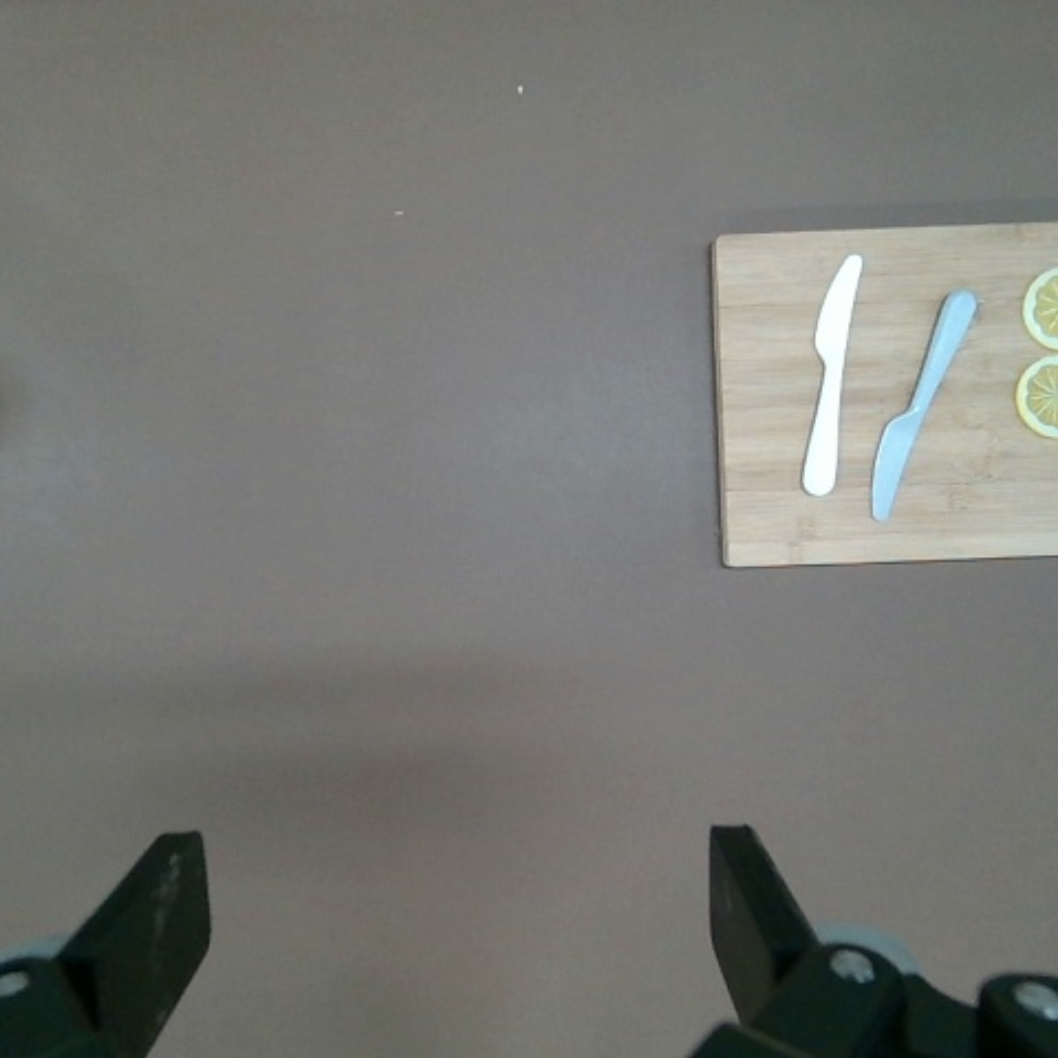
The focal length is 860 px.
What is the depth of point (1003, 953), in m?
0.625
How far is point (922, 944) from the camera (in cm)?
62.6
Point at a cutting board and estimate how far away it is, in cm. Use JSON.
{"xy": [951, 395], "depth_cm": 60.9}
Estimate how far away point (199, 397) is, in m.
0.631
